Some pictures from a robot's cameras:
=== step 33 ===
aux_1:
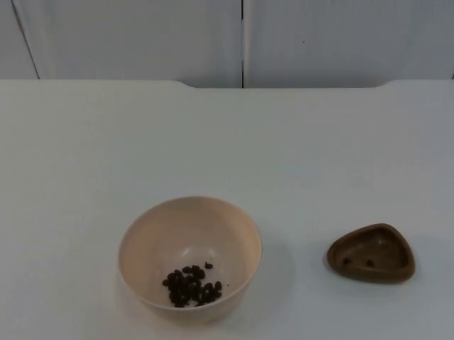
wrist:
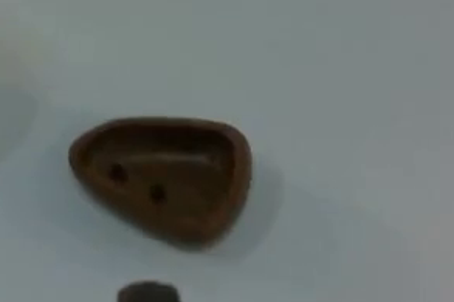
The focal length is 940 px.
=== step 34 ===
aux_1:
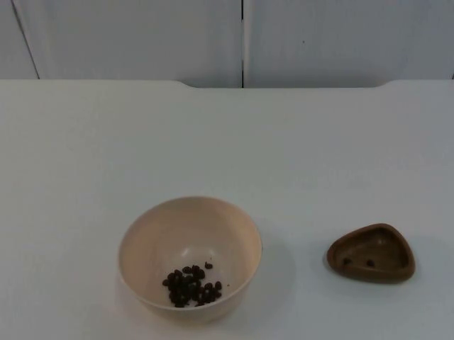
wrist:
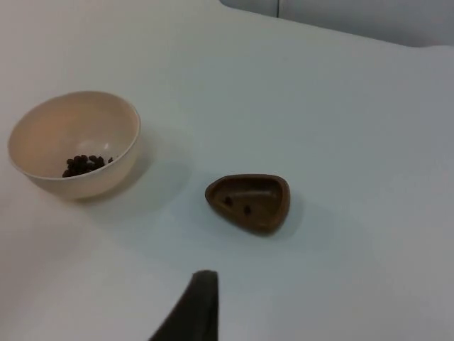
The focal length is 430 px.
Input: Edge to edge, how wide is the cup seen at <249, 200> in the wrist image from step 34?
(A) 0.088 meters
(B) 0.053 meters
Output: A
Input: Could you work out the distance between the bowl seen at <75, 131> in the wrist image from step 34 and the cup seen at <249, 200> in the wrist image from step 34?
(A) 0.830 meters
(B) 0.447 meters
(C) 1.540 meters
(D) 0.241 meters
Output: D
